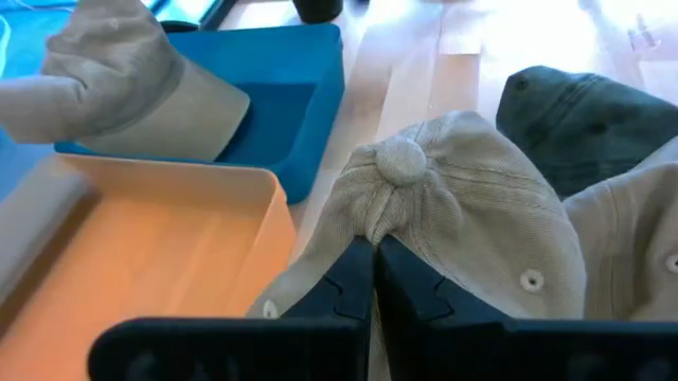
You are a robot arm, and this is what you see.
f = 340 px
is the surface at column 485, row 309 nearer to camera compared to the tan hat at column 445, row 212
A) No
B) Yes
B
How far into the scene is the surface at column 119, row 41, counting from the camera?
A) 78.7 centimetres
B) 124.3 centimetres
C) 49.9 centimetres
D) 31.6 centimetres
D
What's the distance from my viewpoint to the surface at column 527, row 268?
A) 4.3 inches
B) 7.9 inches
A
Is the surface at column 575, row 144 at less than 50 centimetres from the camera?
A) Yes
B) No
A
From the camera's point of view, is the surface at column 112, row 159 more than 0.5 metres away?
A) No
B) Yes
A
